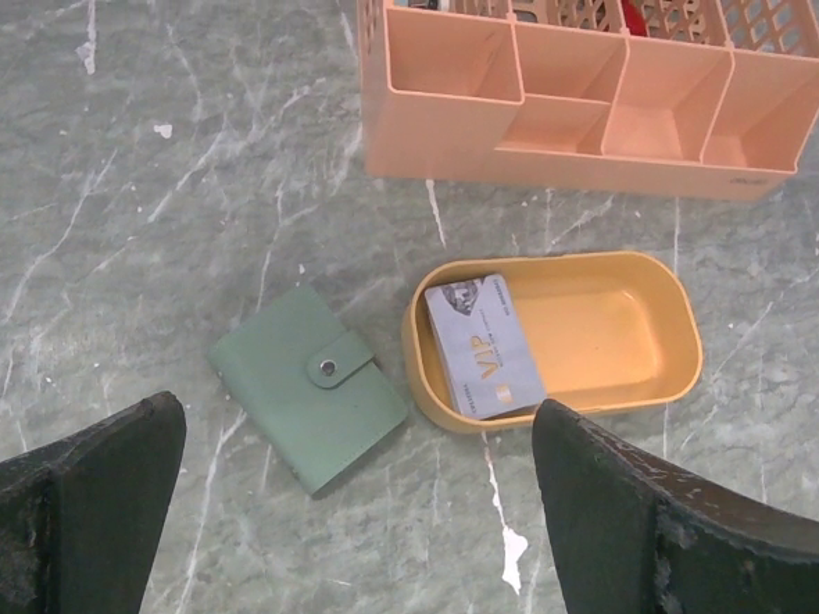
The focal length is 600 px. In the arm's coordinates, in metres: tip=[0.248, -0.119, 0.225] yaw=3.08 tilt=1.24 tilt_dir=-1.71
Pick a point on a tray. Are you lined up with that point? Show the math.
Tray: pixel (601, 302)
Spot straight below the gripper: (296, 489)
Error right in the image ≈ 0.206 m
Error up in the image ≈ 0.133 m
Image right, in the arm's axes = (cos(yaw), sin(yaw)) = (cos(3.08), sin(3.08)) = (-0.998, 0.062)
Image up, in the arm's axes = (-sin(yaw), cos(yaw)) = (-0.062, -0.998)
Move = error right * image right + error up * image up = 0.206 * (-0.998, 0.062) + 0.133 * (-0.062, -0.998) = (-0.214, -0.120) m
New position = tip + move = (0.248, -0.119) + (-0.214, -0.120) = (0.034, -0.239) m
Distance to move = sqrt((-0.214)^2 + (-0.120)^2) = 0.245 m
Lined up (within 0.02 m)? 0.245 >= 0.02, so no
